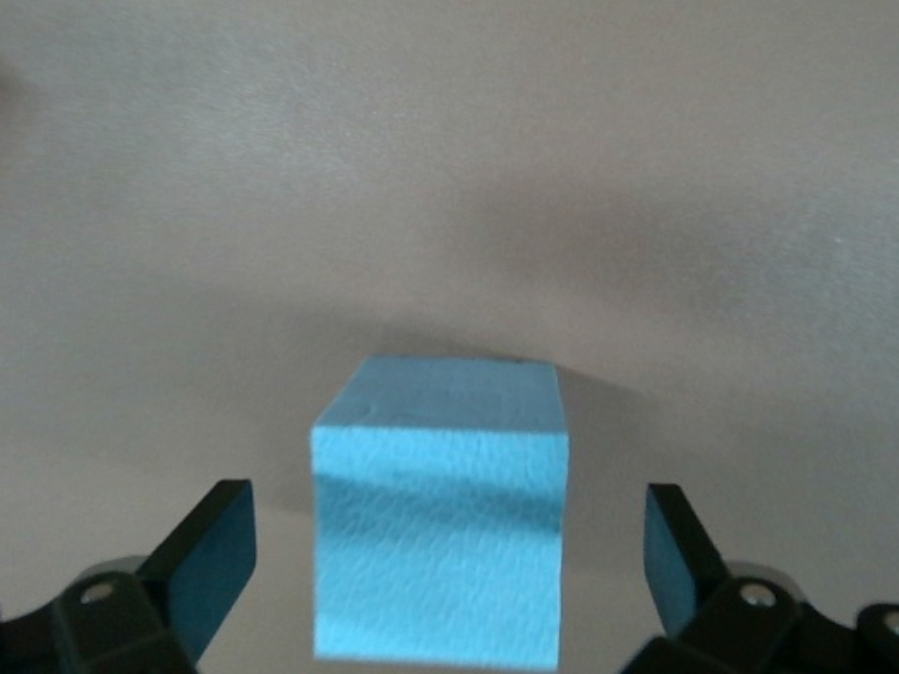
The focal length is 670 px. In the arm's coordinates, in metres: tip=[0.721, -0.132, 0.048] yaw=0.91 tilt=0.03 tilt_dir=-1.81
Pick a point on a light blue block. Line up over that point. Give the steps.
Light blue block: at (440, 539)
Spot straight below the gripper: (449, 521)
Gap right in the image ≈ -0.001 m
Gap up in the image ≈ 0.001 m
Image right, in the arm's axes = (cos(yaw), sin(yaw)) = (cos(0.91), sin(0.91)) = (0.614, 0.790)
Image up, in the arm's axes = (-sin(yaw), cos(yaw)) = (-0.790, 0.614)
Move = gap right × image right + gap up × image up = -0.001 × (0.614, 0.790) + 0.001 × (-0.790, 0.614) = (-0.001, 0.000) m
Goal = tip + move = (0.721, -0.132) + (-0.001, 0.000) = (0.720, -0.132) m
Distance to move = √((-0.001)² + 0.000²) = 0.001 m
Lined up already (within 0.02 m)? 0.001 < 0.02, so yes
